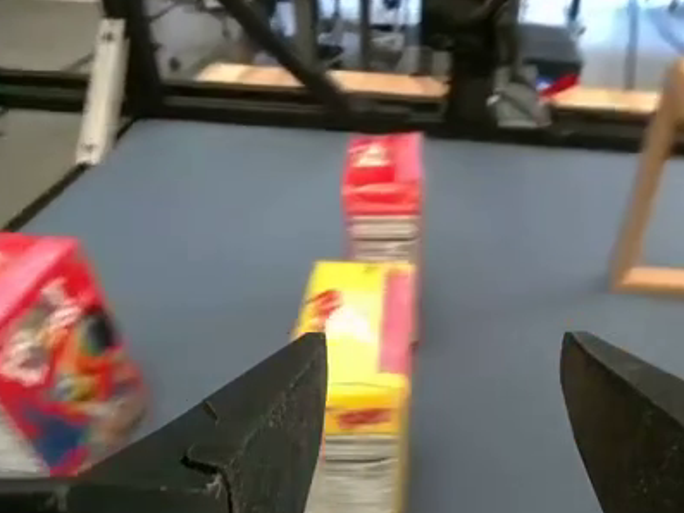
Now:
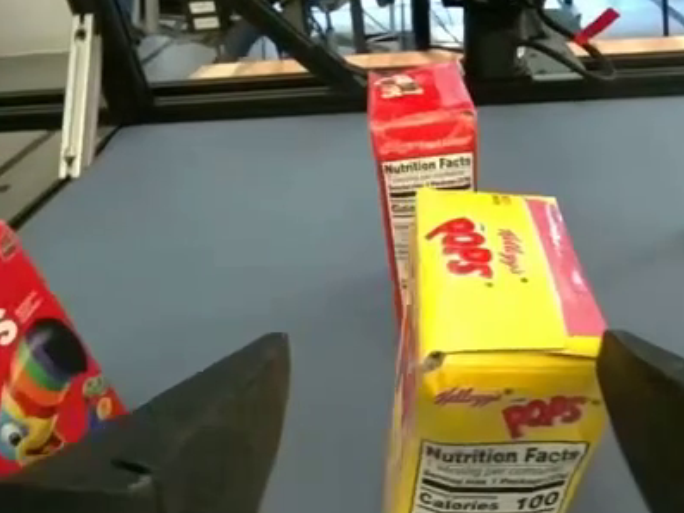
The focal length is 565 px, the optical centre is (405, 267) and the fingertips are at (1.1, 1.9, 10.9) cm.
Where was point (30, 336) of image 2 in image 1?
[84, 319]
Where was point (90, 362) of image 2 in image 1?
[119, 339]
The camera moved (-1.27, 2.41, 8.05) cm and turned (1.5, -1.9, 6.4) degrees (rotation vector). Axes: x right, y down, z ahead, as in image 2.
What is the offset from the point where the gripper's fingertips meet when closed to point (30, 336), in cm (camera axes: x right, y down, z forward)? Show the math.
In image 1: (84, 319)
Lens distortion: small
Corrected for the turn = (84, 319) rotated by (-1.5, 1.9, -6.4) degrees = (116, 367)
Disparity in x = 116 − 30 = 86 px
Pixels from centre = 116 − 405 = -289 px
Depth = (focal length × move right − pixels from centre × move ahead) ÷ disparity = (565 × (-1.27) − (-289) × 8.05) ÷ 86 = (-717.55 − (-2326.45)) ÷ 86 = 1608.9 ÷ 86 = 18.7 cm
Right of the camera ≈ -12.6 cm
Down from the camera ≈ 2.3 cm
From the fingertips = (right, down, depth) − fingertips = (-12.6, 2.3, 18.7) − (1.1, 1.9, 10.9) = (-13.7, 0.4, 7.8) cm
If I closed now, would that point be between the fingertips? no
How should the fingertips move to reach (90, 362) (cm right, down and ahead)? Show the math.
In image 1: (119, 339)
Lens distortion: small
Corrected for the turn = (119, 339) rotated by (-1.5, 1.9, -6.4) degrees = (151, 383)
Disparity in x = 151 − 90 = 61 px
Pixels from centre = 151 − 405 = -254 px
Depth = (focal length × move right − pixels from centre × move ahead) ÷ disparity = (565 × (-1.27) − (-254) × 8.05) ÷ 61 = (-717.55 − (-2044.7)) ÷ 61 = 1327.15 ÷ 61 = 21.8 cm
Right of the camera ≈ -12.3 cm
Down from the camera ≈ 3.7 cm
From the fingertips = (right, down, depth) − fingertips = (-12.3, 3.7, 21.8) − (1.1, 1.9, 10.9) = (-13.4, 1.8, 10.9) cm
If I closed now, would that point be between the fingertips? no
